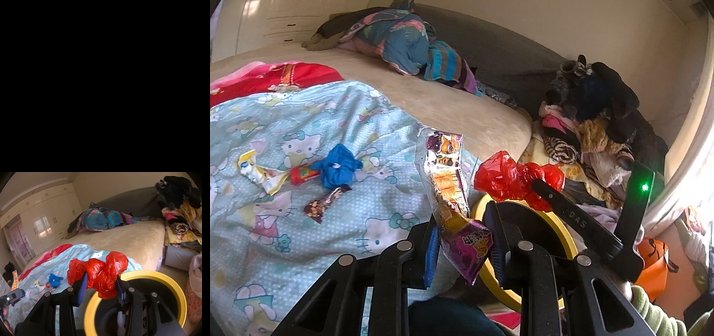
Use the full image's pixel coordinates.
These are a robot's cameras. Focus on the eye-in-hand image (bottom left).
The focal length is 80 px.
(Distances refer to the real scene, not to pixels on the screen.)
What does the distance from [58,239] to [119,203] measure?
7.531ft

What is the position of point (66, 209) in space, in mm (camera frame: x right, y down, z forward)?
(-1277, -1689, 2436)

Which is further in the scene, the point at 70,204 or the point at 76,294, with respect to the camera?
the point at 70,204

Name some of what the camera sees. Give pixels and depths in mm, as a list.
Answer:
- yellow-rimmed black bin [153,274]: 199 mm
- crumpled red plastic bag [100,271]: 114 mm
- beige bed [127,239]: 565 mm

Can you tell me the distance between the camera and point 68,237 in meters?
1.557

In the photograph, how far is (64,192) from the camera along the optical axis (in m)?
2.141

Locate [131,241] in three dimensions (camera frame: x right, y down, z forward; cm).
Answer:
(21.2, -8.6, 51.7)

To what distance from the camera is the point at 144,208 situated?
1033 mm

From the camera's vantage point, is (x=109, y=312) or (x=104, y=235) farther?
(x=104, y=235)

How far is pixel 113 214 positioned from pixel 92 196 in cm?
168.4

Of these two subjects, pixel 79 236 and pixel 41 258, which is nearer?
pixel 41 258

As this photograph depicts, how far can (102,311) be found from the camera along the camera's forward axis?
0.173 metres

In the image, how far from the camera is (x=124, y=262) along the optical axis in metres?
0.106

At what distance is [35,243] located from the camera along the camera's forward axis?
1.987 metres

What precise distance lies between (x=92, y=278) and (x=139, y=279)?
0.179 m

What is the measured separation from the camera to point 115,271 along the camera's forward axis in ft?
0.325

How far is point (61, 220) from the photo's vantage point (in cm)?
243.2

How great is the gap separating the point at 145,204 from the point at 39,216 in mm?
3010
